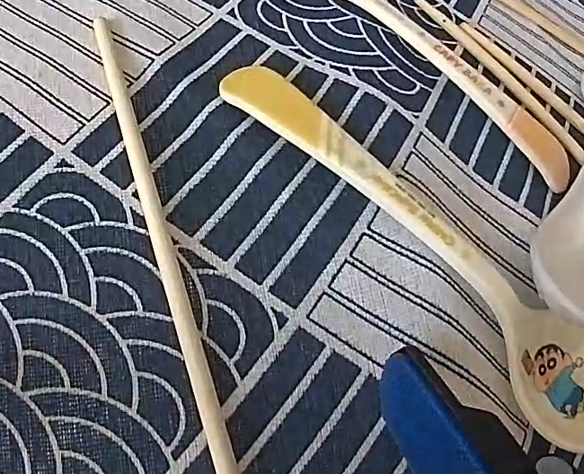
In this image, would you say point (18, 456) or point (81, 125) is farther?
point (81, 125)

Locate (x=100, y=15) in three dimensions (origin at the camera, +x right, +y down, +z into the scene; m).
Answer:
(-0.060, -0.072, 0.161)

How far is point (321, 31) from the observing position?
0.593 feet

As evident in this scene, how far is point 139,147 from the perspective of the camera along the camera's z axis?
141 mm

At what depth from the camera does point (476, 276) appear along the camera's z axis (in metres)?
0.141

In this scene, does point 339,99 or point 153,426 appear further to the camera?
point 339,99

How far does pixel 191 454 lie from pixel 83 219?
64mm

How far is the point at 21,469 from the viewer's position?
0.103 meters

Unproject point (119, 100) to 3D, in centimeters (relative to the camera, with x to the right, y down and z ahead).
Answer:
(-4.7, -3.9, 14.6)

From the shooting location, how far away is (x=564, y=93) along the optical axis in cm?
20.6

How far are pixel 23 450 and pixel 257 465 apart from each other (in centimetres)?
5.2

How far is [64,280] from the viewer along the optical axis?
124mm

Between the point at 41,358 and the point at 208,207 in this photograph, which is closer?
the point at 41,358

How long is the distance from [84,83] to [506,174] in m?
0.138

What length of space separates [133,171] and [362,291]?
0.221 feet

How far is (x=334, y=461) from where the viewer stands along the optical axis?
124 mm

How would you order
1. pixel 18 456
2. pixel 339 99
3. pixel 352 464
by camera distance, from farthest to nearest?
1. pixel 339 99
2. pixel 352 464
3. pixel 18 456

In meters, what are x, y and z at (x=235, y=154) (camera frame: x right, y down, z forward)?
(-0.015, -0.023, 0.151)

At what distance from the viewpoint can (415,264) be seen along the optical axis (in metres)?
0.150

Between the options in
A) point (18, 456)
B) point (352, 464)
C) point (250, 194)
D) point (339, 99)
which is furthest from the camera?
point (339, 99)

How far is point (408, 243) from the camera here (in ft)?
0.499

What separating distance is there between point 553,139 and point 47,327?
17.2 centimetres

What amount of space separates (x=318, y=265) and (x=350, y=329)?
1.9 centimetres
